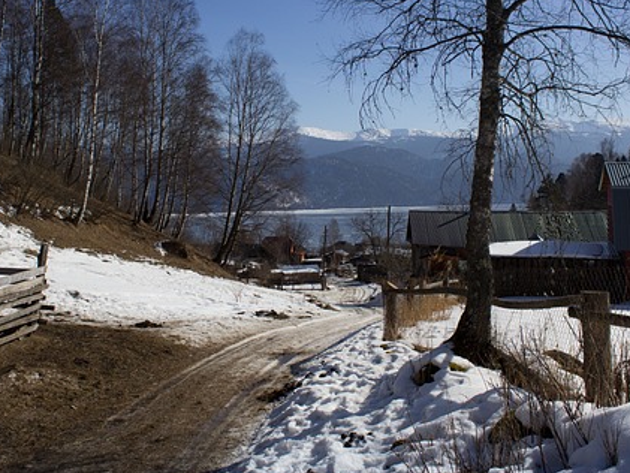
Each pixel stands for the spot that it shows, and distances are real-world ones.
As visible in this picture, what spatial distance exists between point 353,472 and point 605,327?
2.49 metres

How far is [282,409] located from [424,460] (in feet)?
11.7

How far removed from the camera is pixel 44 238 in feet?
67.6

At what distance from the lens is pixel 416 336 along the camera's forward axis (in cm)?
1122

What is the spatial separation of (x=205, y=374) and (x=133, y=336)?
2762mm

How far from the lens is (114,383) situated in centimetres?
880

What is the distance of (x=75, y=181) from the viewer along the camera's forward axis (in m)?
33.7

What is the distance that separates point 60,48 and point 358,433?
97.0 feet

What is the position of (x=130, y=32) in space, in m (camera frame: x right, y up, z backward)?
(-9.01, 9.99, -29.17)

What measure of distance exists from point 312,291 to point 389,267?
1415cm

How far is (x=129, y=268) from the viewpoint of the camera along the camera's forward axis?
2100 centimetres

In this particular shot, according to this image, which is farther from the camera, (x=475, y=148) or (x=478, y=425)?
(x=475, y=148)

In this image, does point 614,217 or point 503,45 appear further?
point 614,217

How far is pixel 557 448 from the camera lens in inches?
147

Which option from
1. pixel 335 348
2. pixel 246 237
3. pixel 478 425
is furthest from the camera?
pixel 246 237

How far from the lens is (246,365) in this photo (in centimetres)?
1045

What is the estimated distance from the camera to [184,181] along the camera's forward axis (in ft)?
118

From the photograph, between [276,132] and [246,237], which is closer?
[276,132]

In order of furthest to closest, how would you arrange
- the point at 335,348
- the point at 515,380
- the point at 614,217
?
the point at 614,217 → the point at 335,348 → the point at 515,380

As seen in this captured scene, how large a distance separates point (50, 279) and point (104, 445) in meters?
10.4

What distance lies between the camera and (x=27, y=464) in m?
5.69

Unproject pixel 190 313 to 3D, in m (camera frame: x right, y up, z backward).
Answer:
(-3.30, -2.03, -16.19)

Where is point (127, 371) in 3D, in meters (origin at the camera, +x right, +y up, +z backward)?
(-2.90, -2.09, -9.46)
